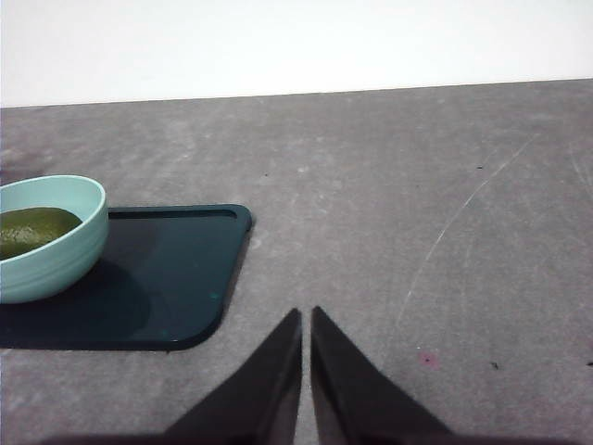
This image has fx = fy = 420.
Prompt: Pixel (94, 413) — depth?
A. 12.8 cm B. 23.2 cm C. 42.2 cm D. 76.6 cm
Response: B.

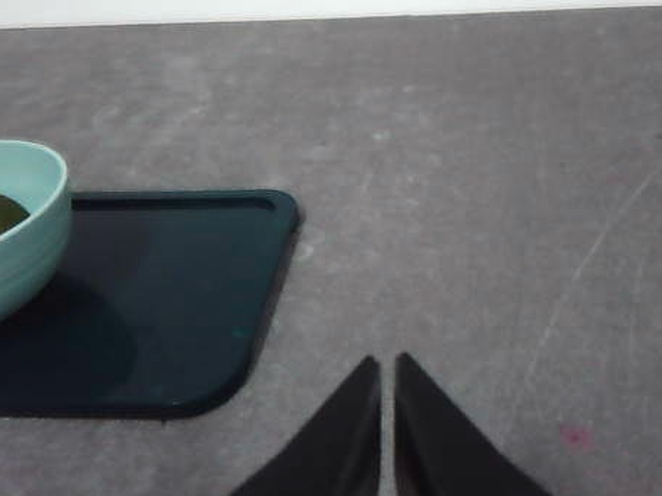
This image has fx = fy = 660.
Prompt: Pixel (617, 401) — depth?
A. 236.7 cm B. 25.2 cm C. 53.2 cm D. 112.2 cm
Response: B.

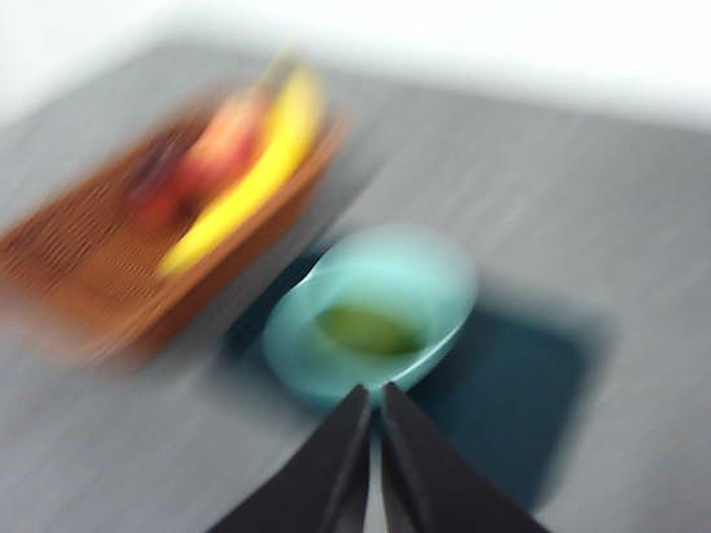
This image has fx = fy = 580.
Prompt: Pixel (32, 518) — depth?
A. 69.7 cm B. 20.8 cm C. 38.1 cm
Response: C.

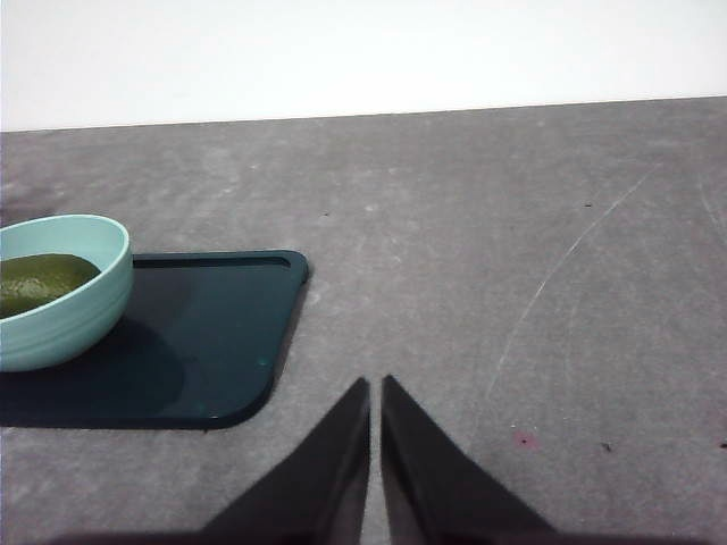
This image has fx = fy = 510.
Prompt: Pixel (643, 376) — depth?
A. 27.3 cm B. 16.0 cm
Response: A.

